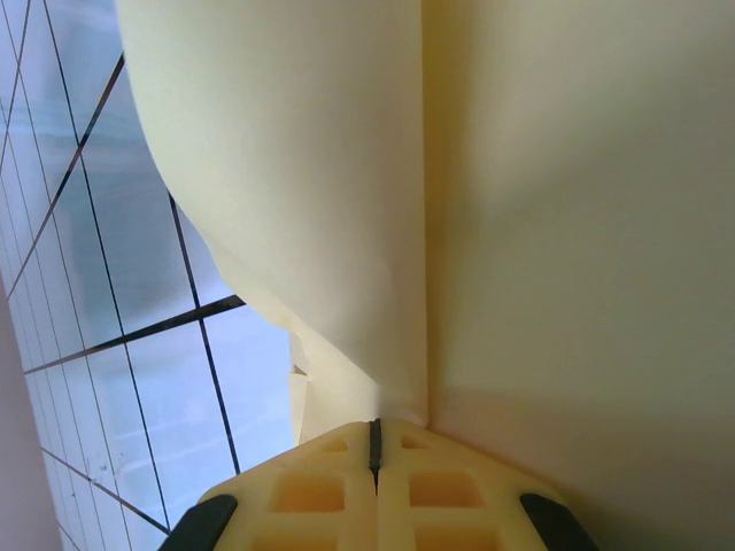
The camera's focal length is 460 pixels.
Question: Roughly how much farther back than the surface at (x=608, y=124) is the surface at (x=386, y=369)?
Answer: 1.3 inches

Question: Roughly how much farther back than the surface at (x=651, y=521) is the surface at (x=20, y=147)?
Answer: 11.5 inches

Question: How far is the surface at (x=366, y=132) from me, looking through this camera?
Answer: 3.0 inches

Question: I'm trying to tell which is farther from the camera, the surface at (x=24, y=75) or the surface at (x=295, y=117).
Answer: The surface at (x=24, y=75)

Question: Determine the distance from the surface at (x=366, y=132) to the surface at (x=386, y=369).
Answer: 1.7 inches

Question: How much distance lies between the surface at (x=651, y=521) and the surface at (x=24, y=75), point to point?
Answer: 15.4 inches

